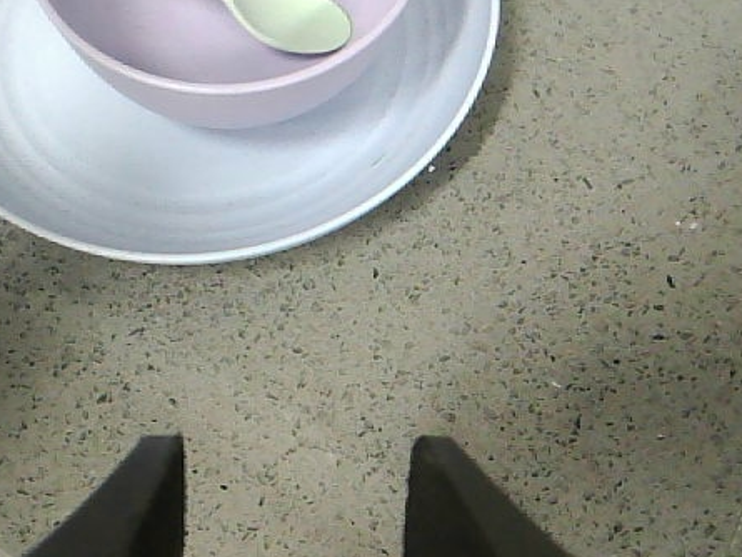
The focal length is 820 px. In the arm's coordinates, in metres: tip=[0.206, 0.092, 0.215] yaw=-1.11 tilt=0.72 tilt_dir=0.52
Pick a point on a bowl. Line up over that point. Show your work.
Bowl: at (144, 24)
Going straight down, the gripper lands at: (312, 548)
Gap right in the image ≈ -0.068 m
Gap up in the image ≈ 0.194 m
Image right, in the arm's axes = (cos(yaw), sin(yaw)) = (cos(-1.11), sin(-1.11)) = (0.445, -0.896)
Image up, in the arm's axes = (-sin(yaw), cos(yaw)) = (0.896, 0.445)
Move = gap right · image right + gap up · image up = -0.068 · (0.445, -0.896) + 0.194 · (0.896, 0.445) = (0.144, 0.147) m
New position = tip + move = (0.206, 0.092) + (0.144, 0.147) = (0.350, 0.239) m
Length of the move = √(0.144² + 0.147²) = 0.206 m
Lined up before the move (within 0.02 m)? 0.206 ≥ 0.02, so no
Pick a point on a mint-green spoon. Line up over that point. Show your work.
Mint-green spoon: at (285, 12)
Going straight down, the gripper lands at: (312, 548)
Gap right in the image ≈ -0.013 m
Gap up in the image ≈ 0.199 m
Image right, in the arm's axes = (cos(yaw), sin(yaw)) = (cos(-1.11), sin(-1.11)) = (0.445, -0.896)
Image up, in the arm's axes = (-sin(yaw), cos(yaw)) = (0.896, 0.445)
Move = gap right · image right + gap up · image up = -0.013 · (0.445, -0.896) + 0.199 · (0.896, 0.445) = (0.173, 0.100) m
New position = tip + move = (0.206, 0.092) + (0.173, 0.100) = (0.379, 0.192) m
Length of the move = √(0.173² + 0.100²) = 0.200 m
Lined up before the move (within 0.02 m)? 0.200 ≥ 0.02, so no
